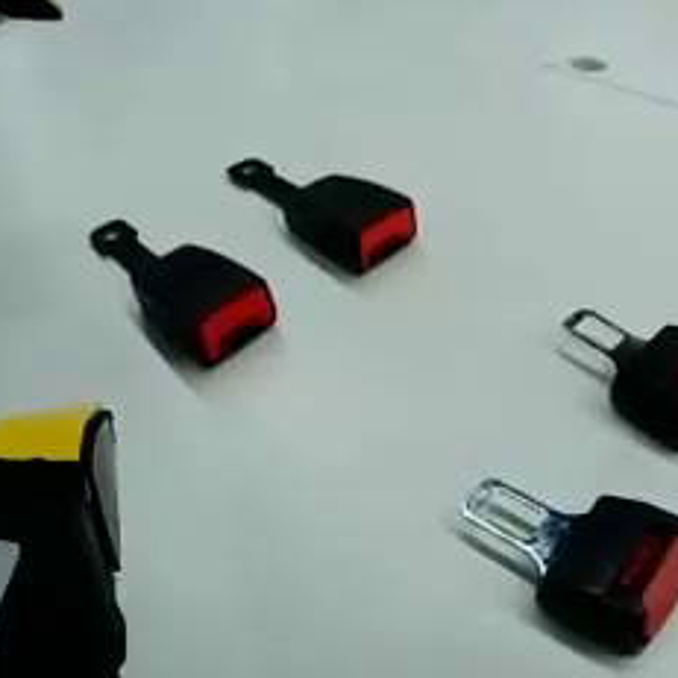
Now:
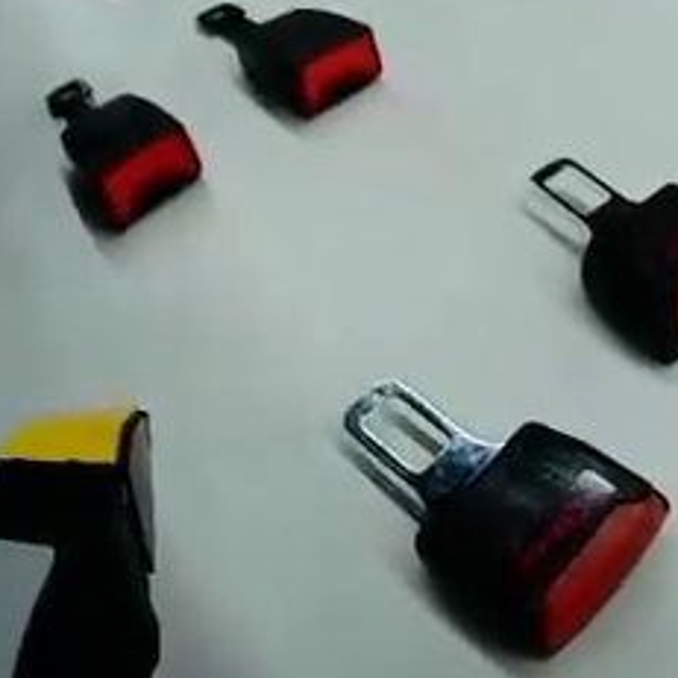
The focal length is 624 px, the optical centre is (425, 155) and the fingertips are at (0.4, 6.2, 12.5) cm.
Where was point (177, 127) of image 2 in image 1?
[259, 282]
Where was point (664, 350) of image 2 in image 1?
out of view
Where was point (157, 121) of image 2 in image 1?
[237, 275]
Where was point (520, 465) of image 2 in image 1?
[603, 524]
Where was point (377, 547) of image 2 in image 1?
[493, 599]
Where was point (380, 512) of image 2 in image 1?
[492, 574]
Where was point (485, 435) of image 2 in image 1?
[570, 508]
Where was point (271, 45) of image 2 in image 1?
[319, 209]
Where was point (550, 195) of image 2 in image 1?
[579, 337]
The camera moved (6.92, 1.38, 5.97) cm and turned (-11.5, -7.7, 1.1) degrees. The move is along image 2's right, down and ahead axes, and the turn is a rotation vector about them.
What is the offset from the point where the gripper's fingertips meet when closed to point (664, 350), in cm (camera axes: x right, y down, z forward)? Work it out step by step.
In image 1: out of view, so can't triangulate
Depth ~ 18.1 cm
Right of the camera ~ 7.6 cm
Down from the camera ~ 6.2 cm
Offset = (right, down, depth) - fingertips = (7.6, 6.2, 18.1) - (0.4, 6.2, 12.5) = (7.2, 0.0, 5.6) cm
Would closing now pinch that exact spot? no
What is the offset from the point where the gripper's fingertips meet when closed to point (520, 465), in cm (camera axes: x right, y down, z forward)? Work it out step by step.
In image 1: (603, 524)
Lens distortion: too large to triangulate
Depth ~ 13.2 cm
Right of the camera ~ 2.2 cm
Down from the camera ~ 7.3 cm
Offset = (right, down, depth) - fingertips = (2.2, 7.3, 13.2) - (0.4, 6.2, 12.5) = (1.8, 1.1, 0.7) cm
Would closing now pinch that exact spot? maybe
